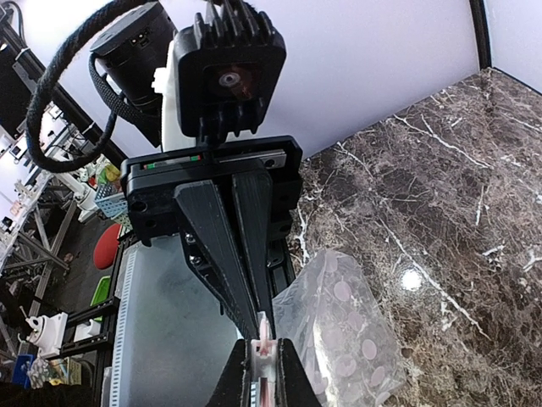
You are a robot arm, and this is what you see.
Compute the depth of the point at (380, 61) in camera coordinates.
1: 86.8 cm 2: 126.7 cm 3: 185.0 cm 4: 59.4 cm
4
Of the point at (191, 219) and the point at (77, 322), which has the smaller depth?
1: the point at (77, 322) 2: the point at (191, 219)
2
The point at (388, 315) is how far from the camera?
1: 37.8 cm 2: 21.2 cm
1
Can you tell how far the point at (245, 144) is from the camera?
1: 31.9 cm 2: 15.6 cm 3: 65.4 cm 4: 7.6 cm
2
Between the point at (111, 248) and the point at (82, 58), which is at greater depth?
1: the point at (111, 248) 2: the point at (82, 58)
1
